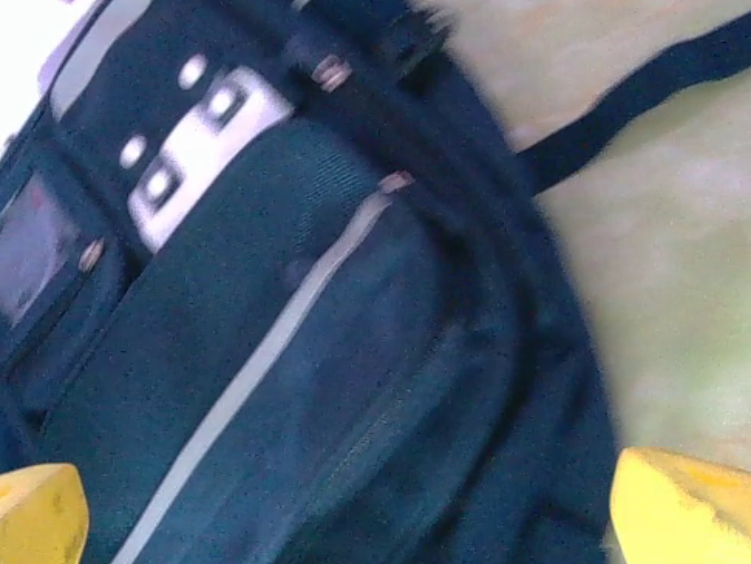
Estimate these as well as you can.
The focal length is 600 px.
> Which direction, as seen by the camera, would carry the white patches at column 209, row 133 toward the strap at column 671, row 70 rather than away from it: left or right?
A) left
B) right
B
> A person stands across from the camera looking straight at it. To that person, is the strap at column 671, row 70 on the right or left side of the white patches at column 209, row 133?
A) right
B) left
B
